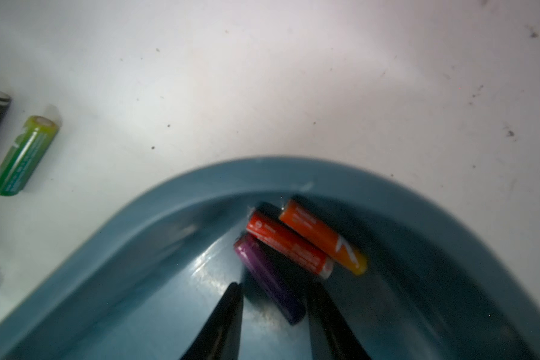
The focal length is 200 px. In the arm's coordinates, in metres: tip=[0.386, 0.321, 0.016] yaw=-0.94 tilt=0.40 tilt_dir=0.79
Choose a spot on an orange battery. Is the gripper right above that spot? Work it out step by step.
Orange battery: pixel (297, 216)
Spot straight below the gripper: (271, 292)
Gap right in the image ≈ 0.012 m
Gap up in the image ≈ 0.035 m
Image right, in the arm's axes = (cos(yaw), sin(yaw)) = (cos(-0.94), sin(-0.94)) = (0.590, -0.808)
Image up, in the arm's axes = (-sin(yaw), cos(yaw)) = (0.808, 0.590)
Move = gap right · image right + gap up · image up = 0.012 · (0.590, -0.808) + 0.035 · (0.808, 0.590) = (0.035, 0.011) m
Target = tip + move = (0.386, 0.321) + (0.035, 0.011) = (0.421, 0.332) m
Distance to move = √(0.035² + 0.011²) = 0.037 m
Lined up (within 0.02 m)? 0.037 ≥ 0.02, so no
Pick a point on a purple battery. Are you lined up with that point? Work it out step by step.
Purple battery: pixel (253, 256)
Spot straight below the gripper: (271, 292)
Gap right in the image ≈ -0.008 m
Gap up in the image ≈ 0.016 m
Image right, in the arm's axes = (cos(yaw), sin(yaw)) = (cos(-0.94), sin(-0.94)) = (0.590, -0.808)
Image up, in the arm's axes = (-sin(yaw), cos(yaw)) = (0.808, 0.590)
Move = gap right · image right + gap up · image up = -0.008 · (0.590, -0.808) + 0.016 · (0.808, 0.590) = (0.008, 0.016) m
Target = tip + move = (0.386, 0.321) + (0.008, 0.016) = (0.394, 0.337) m
Distance to move = √(0.008² + 0.016²) = 0.018 m
Lined up (within 0.02 m)? 0.018 < 0.02, so yes
